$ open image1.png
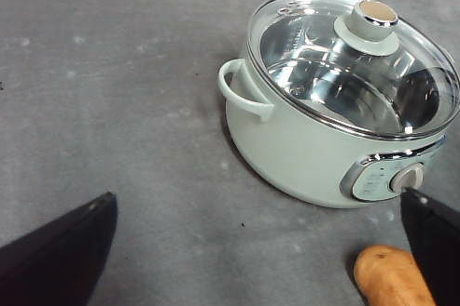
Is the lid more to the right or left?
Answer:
right
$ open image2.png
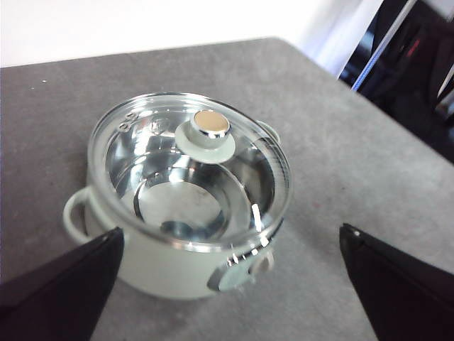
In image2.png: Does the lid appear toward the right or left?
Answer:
left
